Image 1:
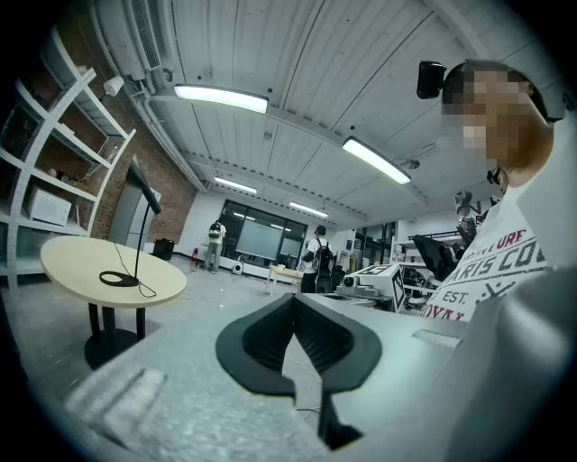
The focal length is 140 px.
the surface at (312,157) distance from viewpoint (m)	2.21
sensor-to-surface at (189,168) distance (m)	2.91
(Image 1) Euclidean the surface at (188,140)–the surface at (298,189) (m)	2.87
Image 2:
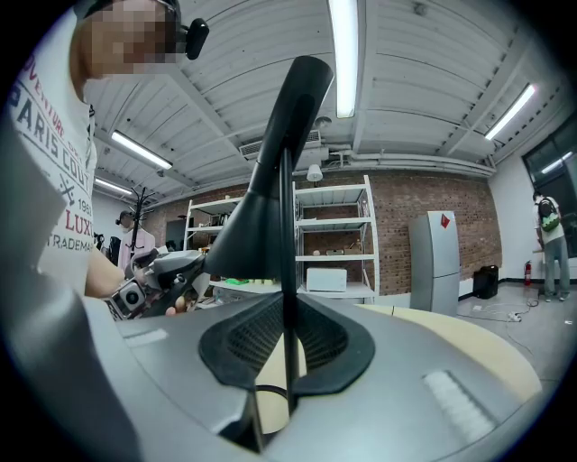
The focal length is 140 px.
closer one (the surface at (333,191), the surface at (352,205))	surface at (333,191)
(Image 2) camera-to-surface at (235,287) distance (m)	1.69
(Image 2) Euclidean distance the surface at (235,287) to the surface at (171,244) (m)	2.23
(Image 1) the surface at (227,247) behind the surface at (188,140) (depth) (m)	2.29
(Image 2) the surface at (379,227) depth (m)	1.95
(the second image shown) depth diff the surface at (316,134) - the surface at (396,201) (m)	-0.30
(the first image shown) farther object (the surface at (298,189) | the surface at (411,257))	surface at (298,189)
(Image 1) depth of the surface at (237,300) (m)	2.28
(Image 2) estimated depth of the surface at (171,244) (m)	2.53
